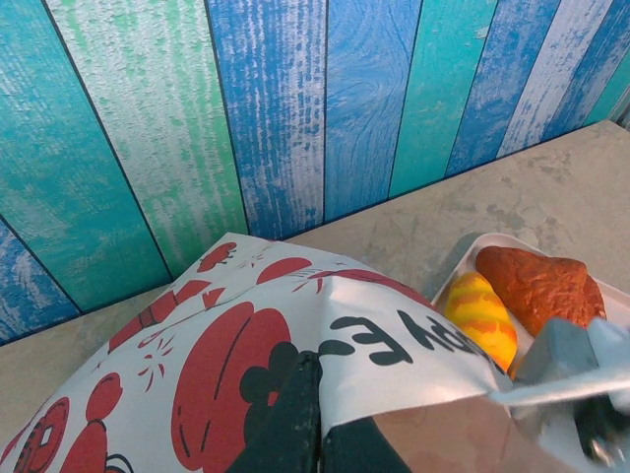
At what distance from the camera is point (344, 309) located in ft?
0.337

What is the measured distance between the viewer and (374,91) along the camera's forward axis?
0.382m

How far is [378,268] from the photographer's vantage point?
0.418m

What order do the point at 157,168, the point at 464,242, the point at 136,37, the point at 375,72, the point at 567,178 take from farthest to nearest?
1. the point at 567,178
2. the point at 464,242
3. the point at 375,72
4. the point at 157,168
5. the point at 136,37

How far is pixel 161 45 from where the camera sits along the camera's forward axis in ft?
0.879

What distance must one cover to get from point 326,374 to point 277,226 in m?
0.376

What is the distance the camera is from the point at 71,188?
30.7cm

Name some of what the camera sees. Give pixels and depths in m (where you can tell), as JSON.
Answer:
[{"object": "reddish-brown wedge", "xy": [539, 286], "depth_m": 0.351}, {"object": "paper bag", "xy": [246, 345]}, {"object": "yellow-orange bun", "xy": [482, 317], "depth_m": 0.335}]

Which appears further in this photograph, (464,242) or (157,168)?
(464,242)

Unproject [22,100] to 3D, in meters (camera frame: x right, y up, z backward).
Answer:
(-0.195, 0.090, -0.251)

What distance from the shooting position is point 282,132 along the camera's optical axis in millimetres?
365

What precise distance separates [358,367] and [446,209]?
0.429 m

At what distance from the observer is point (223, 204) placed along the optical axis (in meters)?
0.391

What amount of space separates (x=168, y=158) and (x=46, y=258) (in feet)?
0.470

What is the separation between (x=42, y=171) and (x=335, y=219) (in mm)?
307

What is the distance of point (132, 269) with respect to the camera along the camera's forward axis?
0.391 metres

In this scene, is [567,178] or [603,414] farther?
[567,178]

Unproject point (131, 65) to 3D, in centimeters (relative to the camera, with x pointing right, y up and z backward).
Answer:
(-13.0, 12.0, -26.7)
